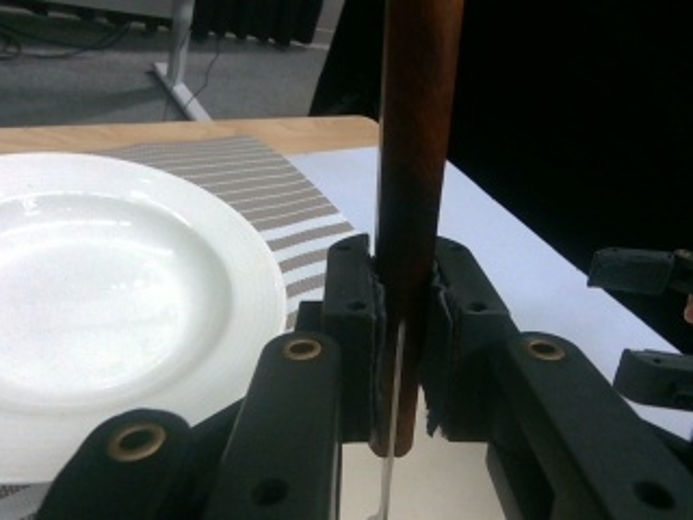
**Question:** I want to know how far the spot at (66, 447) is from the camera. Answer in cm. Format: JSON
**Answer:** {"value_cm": 18.6}

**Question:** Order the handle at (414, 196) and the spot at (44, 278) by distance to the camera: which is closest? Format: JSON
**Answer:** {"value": "handle at (414, 196)"}

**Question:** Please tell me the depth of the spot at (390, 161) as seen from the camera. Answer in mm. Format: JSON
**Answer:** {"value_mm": 81}

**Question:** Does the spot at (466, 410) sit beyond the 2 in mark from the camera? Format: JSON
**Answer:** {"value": true}

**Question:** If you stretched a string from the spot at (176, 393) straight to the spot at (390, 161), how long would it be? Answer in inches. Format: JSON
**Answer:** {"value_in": 7.4}

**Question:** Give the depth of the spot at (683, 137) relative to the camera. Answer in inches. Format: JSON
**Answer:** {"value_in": 26.3}

